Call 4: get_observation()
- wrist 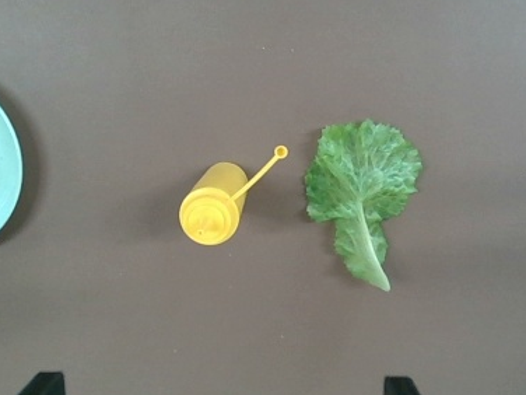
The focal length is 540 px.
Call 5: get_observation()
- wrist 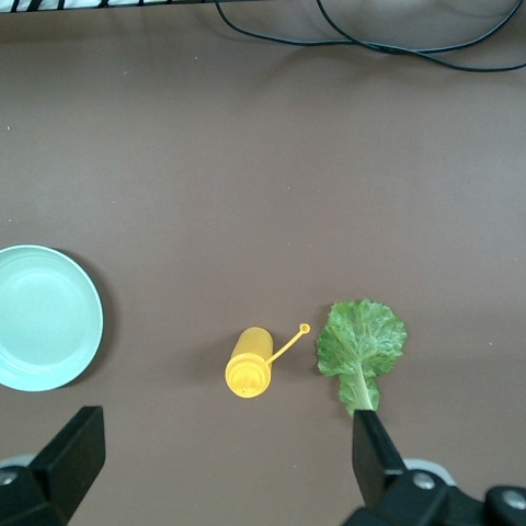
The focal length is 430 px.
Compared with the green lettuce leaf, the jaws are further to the left in the image.
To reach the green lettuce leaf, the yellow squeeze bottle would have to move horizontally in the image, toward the right.
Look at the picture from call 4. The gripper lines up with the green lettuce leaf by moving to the right.
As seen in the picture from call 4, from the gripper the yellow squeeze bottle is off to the left.
